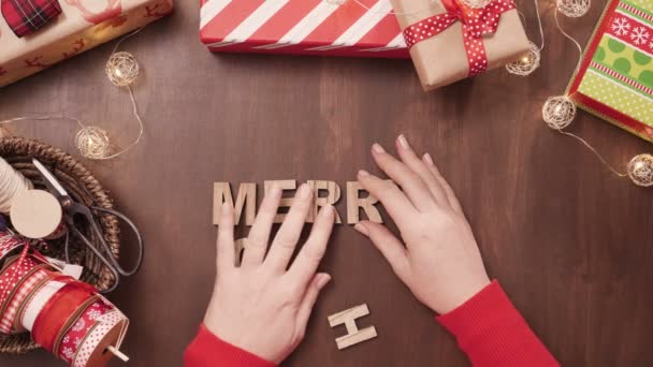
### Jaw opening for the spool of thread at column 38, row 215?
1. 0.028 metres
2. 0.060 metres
2. 0.060 metres

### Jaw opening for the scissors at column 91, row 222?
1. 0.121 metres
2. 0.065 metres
2. 0.065 metres

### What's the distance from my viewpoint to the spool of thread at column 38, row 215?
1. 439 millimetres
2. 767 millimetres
2. 767 millimetres

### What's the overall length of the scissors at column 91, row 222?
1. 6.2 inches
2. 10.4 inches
1. 6.2 inches

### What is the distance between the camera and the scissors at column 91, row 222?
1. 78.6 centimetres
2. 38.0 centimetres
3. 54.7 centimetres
1. 78.6 centimetres

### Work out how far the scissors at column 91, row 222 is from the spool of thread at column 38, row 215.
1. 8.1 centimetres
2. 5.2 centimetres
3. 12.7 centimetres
2. 5.2 centimetres

